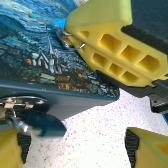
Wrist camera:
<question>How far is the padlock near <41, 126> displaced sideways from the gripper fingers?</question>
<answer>1.9 cm to the left.</answer>
